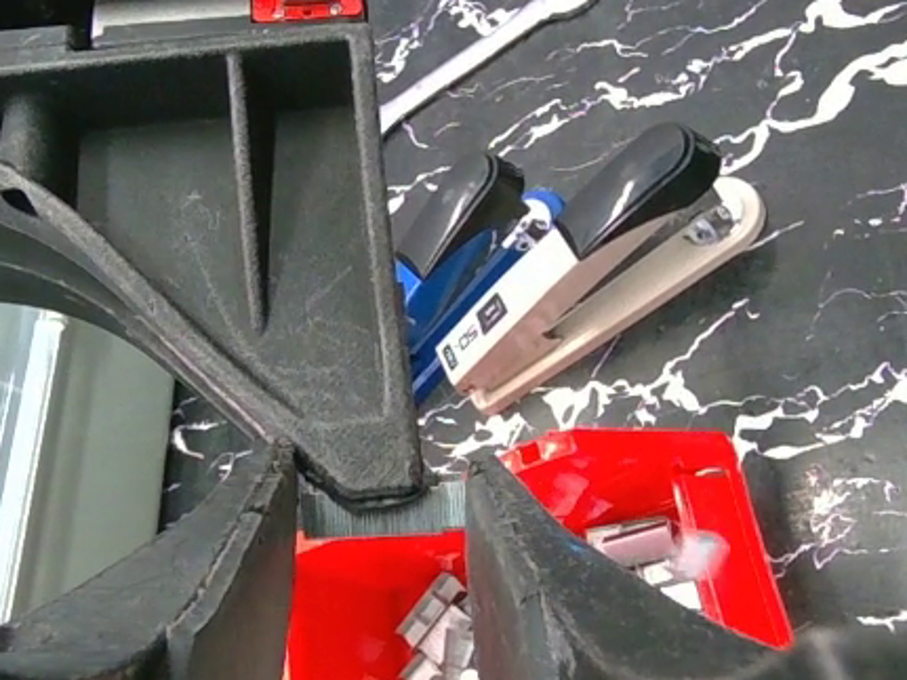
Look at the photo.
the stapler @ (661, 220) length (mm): 140
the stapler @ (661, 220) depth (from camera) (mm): 363
